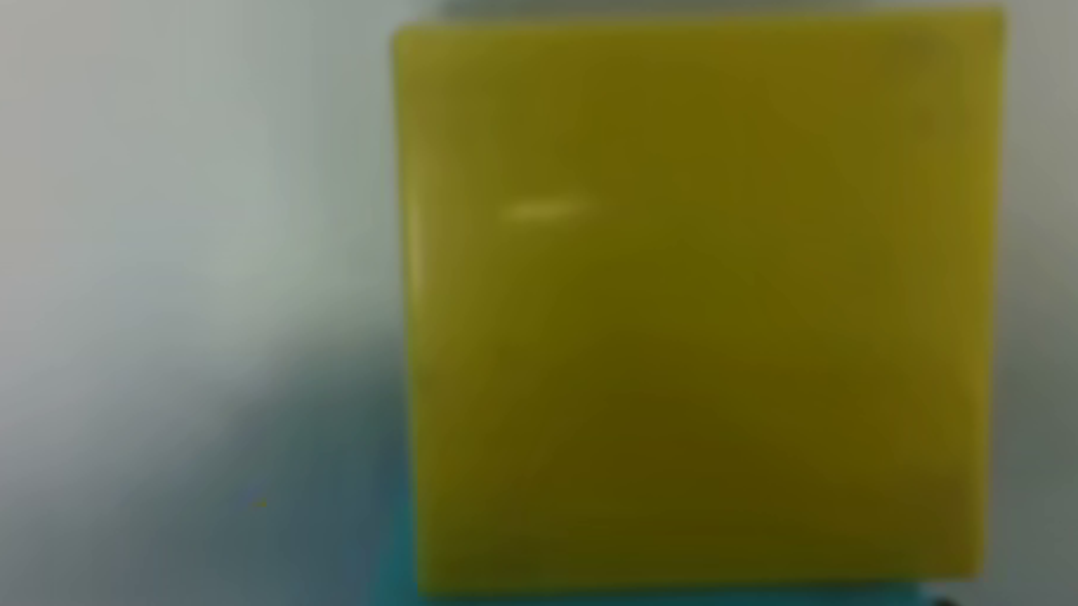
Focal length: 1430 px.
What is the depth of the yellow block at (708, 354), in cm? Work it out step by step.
Actual span ≈ 4.3 cm
Opposite edges: (699, 20), (715, 583)
Apparent span = sqrt((715 - 699)^2 + (583 - 20)^2) = 563 px
Distance from the camera = focal length * actual span / apparent span = 1430 * 4.3 / 563 = 10.9 cm
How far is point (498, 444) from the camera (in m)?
0.108
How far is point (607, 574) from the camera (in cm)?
11.1
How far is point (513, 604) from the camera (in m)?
0.110
